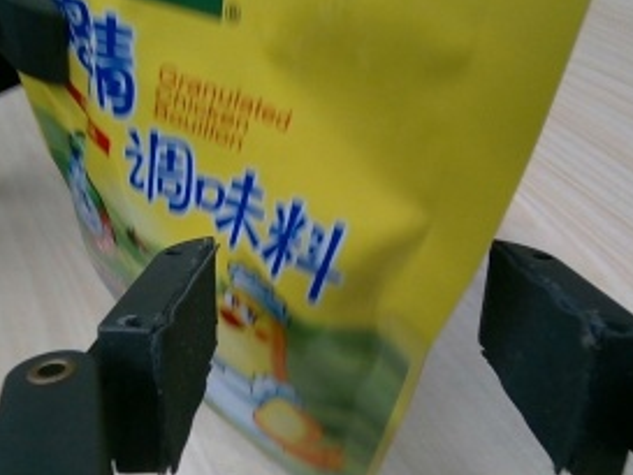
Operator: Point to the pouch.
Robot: (x=297, y=133)
